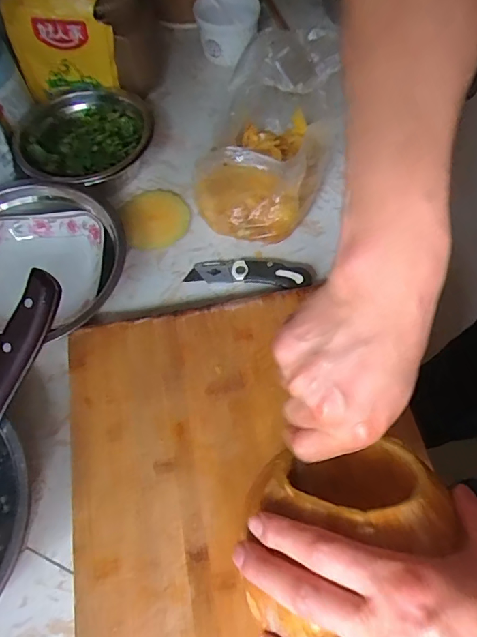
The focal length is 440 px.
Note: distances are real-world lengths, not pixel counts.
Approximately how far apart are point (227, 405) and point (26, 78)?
0.493 m

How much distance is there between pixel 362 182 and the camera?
24.1 centimetres

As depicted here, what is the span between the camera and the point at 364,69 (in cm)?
23.2

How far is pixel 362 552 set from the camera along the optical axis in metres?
0.219

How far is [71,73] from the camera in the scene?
0.554 m

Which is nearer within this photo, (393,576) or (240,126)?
(393,576)

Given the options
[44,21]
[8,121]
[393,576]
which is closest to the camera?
[393,576]

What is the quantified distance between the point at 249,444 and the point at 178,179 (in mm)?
356

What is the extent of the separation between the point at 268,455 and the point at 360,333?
196 mm

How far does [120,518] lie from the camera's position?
0.378 meters

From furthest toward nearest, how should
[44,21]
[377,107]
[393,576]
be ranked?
[44,21] > [377,107] > [393,576]

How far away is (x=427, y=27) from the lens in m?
0.212

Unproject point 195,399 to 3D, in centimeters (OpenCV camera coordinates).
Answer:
(-4.2, 7.8, 42.8)

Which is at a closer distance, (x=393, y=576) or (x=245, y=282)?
(x=393, y=576)

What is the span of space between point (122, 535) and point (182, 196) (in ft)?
1.295

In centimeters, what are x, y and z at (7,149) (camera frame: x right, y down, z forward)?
(-26.3, -19.3, 50.7)

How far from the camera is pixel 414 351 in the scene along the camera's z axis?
251 mm

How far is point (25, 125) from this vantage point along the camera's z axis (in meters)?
0.551

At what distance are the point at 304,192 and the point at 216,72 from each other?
304 mm

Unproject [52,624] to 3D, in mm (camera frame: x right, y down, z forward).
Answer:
(-155, 256, 370)

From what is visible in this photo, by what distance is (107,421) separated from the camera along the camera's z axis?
41.7 cm

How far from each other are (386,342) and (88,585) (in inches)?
11.93
